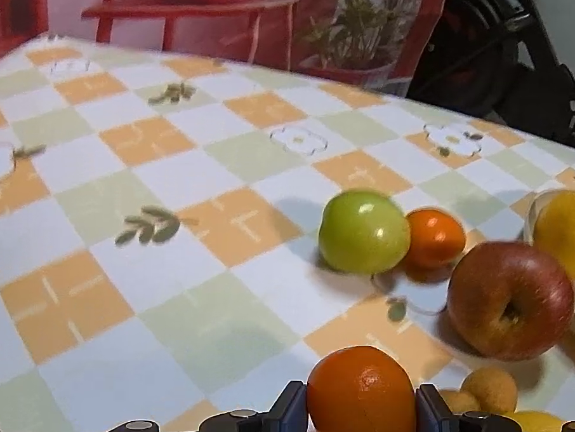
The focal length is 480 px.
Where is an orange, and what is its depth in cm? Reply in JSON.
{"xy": [359, 398], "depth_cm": 14.1}
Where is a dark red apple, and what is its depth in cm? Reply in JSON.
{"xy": [511, 300], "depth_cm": 22.0}
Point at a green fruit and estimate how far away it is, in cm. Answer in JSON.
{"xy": [362, 232], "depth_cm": 23.5}
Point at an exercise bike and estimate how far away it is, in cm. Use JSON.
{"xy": [471, 71], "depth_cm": 128.1}
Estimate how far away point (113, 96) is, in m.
0.333
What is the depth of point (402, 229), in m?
0.246
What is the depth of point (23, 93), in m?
0.307
